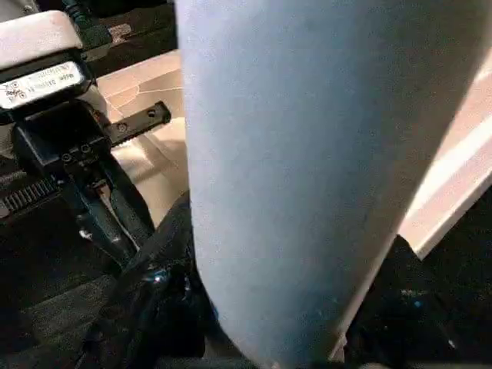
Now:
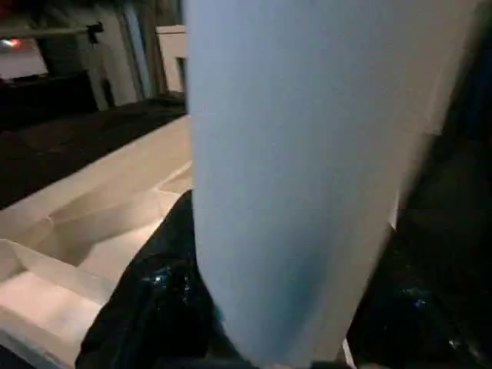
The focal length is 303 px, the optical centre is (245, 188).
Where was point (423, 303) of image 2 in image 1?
on the gripper
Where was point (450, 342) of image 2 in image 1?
on the gripper
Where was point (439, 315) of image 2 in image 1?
on the gripper
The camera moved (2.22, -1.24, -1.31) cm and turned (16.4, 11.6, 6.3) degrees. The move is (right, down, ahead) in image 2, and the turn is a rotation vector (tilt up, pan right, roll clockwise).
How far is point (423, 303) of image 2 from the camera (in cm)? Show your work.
Same point in image 1: it moves with the camera, so can't triangulate
Estimated depth ≈ 6.1 cm
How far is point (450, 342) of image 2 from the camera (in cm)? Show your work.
Same point in image 1: it moves with the camera, so can't triangulate
Estimated depth ≈ 5.6 cm
